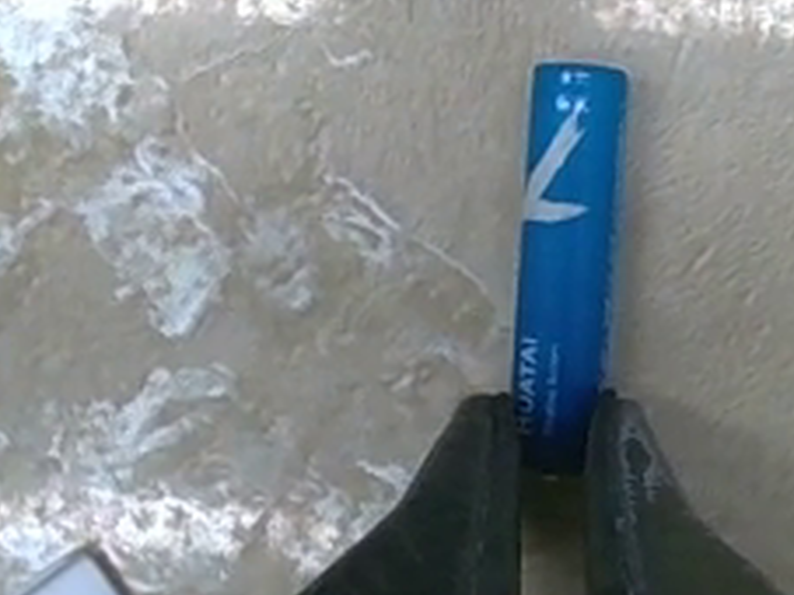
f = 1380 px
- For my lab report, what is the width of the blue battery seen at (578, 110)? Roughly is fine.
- About 1cm.
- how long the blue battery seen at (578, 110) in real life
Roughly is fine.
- About 4cm.
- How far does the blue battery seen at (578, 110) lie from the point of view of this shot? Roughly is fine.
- About 14cm.
